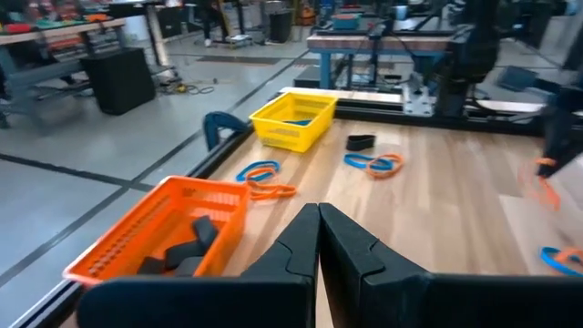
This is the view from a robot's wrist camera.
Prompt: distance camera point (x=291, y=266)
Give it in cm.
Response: 6.1

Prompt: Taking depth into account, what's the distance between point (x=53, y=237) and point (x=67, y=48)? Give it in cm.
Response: 262.5

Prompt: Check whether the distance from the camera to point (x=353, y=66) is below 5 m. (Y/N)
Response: Y

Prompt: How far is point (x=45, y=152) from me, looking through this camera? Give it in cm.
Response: 242.5

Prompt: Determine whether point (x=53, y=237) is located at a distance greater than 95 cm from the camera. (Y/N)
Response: Y

